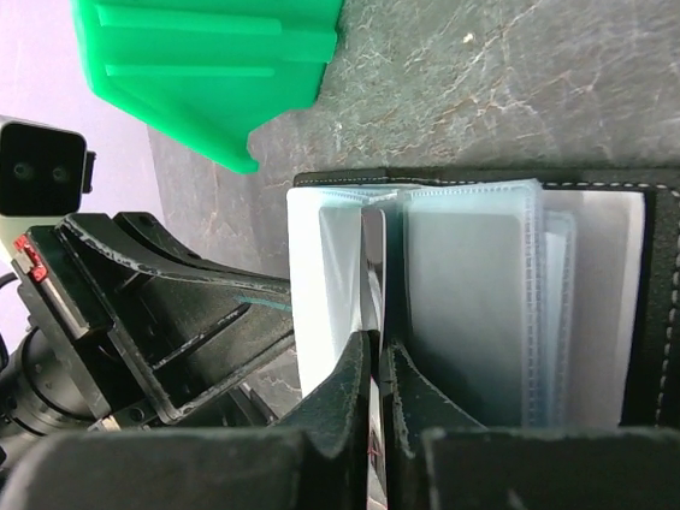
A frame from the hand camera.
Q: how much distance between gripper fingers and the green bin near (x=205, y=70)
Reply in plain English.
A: Something like 0.098 m.
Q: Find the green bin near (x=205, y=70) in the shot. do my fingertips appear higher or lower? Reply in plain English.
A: In the shot, the fingertips appear lower than the green bin near (x=205, y=70).
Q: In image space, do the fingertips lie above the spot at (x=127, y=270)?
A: No.
